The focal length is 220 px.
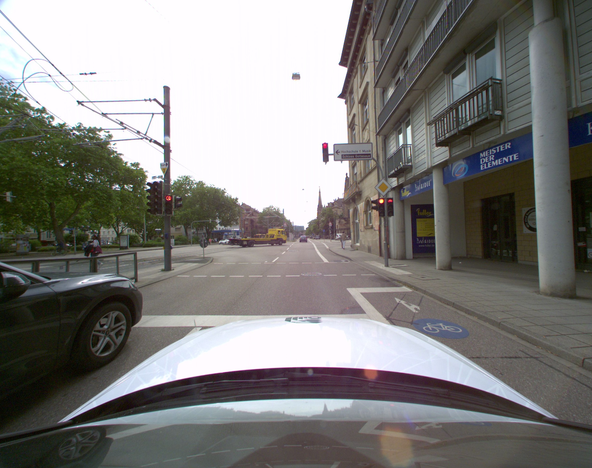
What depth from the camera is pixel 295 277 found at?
7.94 meters

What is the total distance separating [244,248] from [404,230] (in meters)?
19.6

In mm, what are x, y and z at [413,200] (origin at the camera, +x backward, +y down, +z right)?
(-12227, -1759, 6264)

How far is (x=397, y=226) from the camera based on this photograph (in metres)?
12.1

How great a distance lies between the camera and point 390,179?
1244 cm

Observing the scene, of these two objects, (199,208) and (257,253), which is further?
(199,208)

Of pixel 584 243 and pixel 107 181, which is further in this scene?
pixel 107 181

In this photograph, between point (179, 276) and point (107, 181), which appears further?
point (107, 181)

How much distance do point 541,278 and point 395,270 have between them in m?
4.24

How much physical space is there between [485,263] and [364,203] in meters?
8.64

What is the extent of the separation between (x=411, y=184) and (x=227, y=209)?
71.2 metres

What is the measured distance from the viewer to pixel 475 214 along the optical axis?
1136 cm

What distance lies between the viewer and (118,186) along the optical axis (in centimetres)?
3756

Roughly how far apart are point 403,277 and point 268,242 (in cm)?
2748

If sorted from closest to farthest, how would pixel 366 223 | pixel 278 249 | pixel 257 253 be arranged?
pixel 366 223, pixel 257 253, pixel 278 249

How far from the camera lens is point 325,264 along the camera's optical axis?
11.4 meters

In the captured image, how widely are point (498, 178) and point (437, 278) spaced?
7.04 metres

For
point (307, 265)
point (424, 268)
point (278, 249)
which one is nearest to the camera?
point (424, 268)

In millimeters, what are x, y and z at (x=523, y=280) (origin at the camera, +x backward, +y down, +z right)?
(-5976, 1281, 6019)

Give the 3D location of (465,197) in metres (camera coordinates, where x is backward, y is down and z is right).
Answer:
(-12.03, -1.88, 8.99)

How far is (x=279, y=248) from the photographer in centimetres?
2651

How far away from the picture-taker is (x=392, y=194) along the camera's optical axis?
12320mm

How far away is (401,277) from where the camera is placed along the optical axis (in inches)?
278
